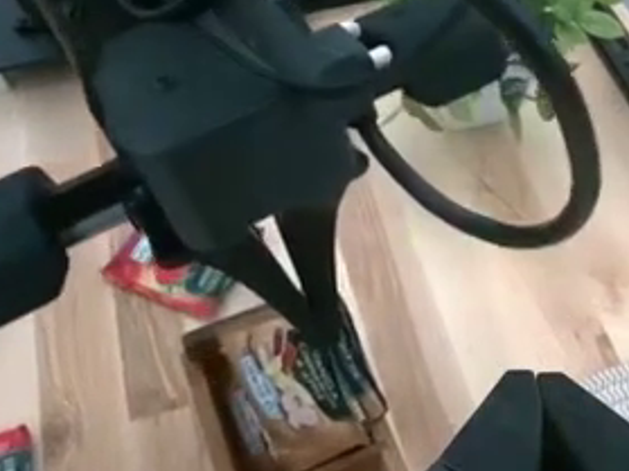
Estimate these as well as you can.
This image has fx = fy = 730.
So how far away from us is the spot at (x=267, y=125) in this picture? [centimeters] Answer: 17.0 cm
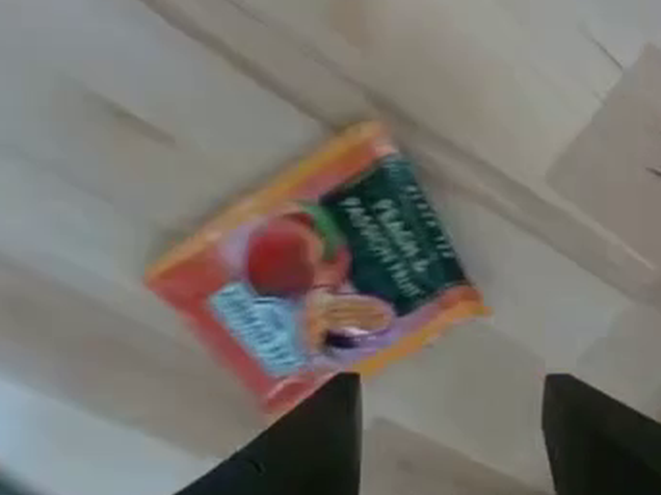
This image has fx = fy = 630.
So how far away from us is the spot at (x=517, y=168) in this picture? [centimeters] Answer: 16.4 cm
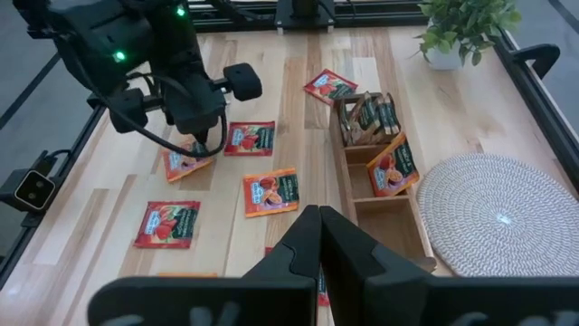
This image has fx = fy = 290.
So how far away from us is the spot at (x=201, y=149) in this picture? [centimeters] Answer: 45.5 cm
